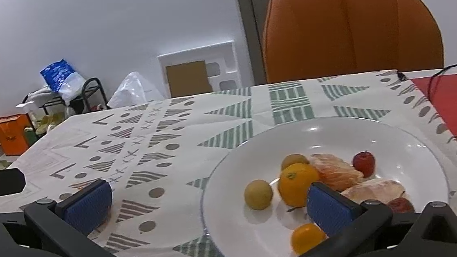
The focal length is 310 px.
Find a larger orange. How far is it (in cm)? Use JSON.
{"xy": [295, 180], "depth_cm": 24.0}
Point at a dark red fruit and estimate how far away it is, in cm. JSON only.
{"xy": [363, 161], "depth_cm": 25.4}
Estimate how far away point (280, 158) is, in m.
0.301
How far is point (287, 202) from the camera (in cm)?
24.6
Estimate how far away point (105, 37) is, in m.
1.837
